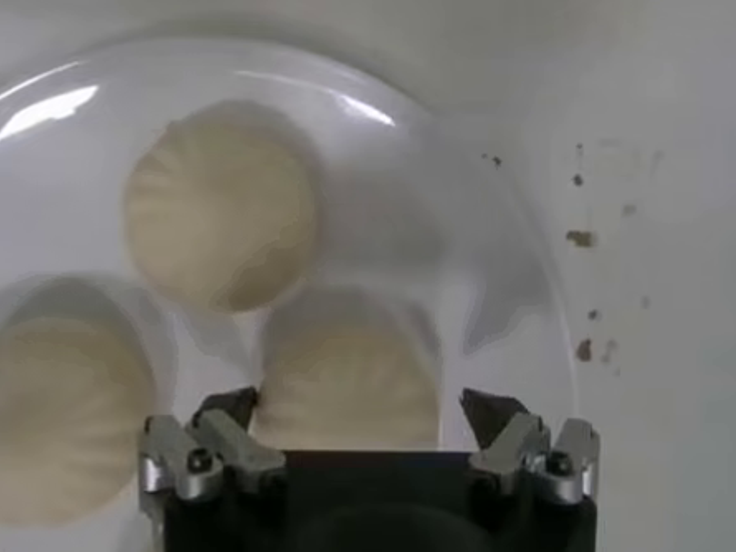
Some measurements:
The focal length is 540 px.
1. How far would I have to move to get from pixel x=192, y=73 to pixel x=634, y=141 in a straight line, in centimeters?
Around 22.0 cm, point to point.
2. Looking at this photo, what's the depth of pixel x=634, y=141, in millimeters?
Close to 285 mm.
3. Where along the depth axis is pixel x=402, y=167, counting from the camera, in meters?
The depth is 0.242 m.
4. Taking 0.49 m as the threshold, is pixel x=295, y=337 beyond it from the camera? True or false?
false
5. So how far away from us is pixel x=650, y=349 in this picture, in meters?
Around 0.283 m.
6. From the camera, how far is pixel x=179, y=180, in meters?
That's 0.226 m.
